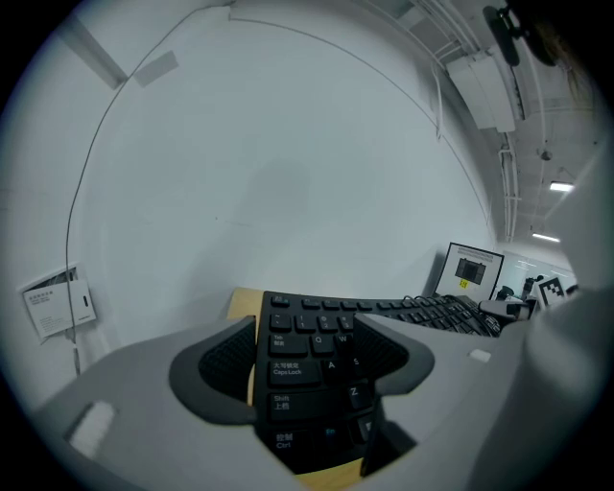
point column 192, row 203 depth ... 224 mm.
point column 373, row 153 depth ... 280 mm.
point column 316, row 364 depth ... 68 mm.
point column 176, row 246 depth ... 223 mm.
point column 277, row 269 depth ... 272 mm.
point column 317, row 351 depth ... 77 mm.
